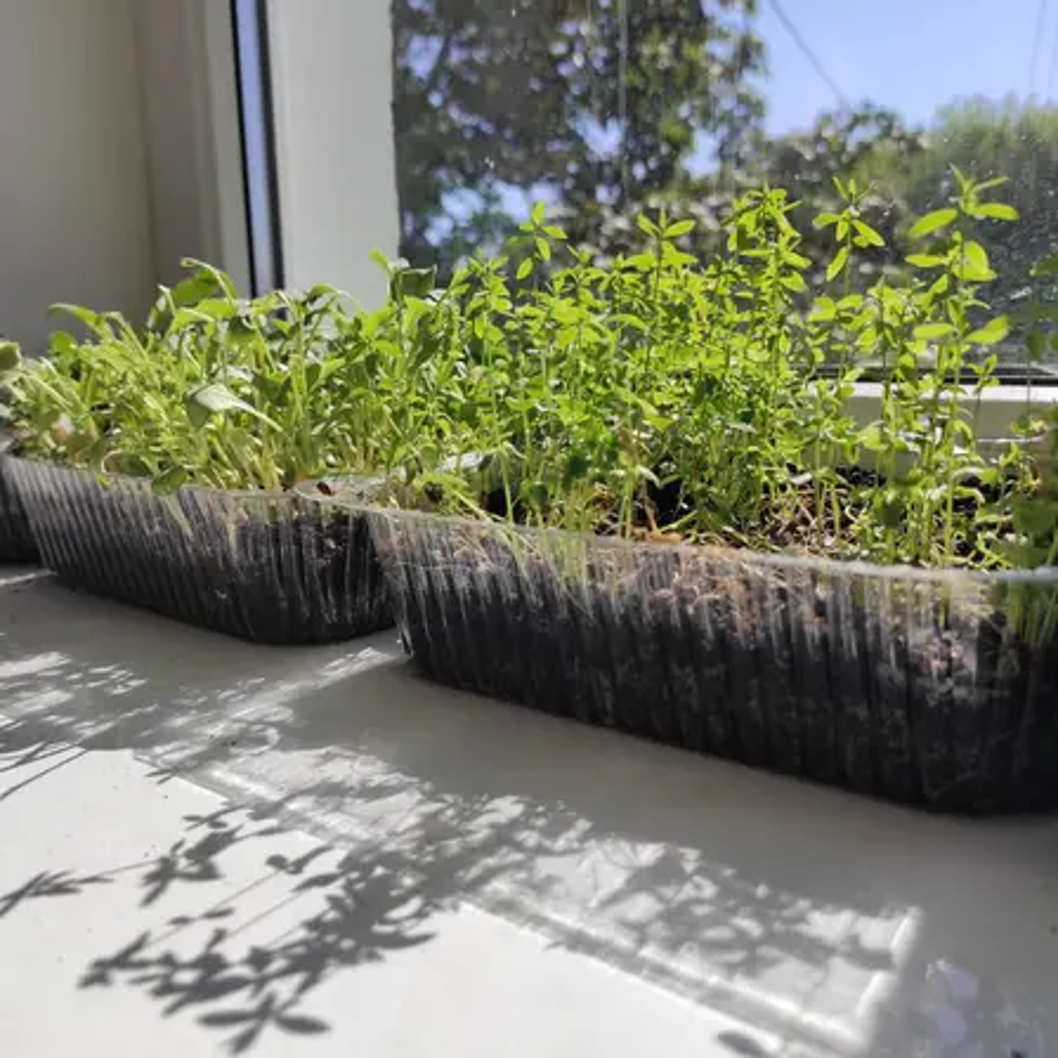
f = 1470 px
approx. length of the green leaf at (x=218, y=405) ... 2 centimeters
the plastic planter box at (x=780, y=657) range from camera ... 35 centimeters
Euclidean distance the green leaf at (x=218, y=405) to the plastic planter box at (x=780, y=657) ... 16 centimeters
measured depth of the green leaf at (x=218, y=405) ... 40 centimeters
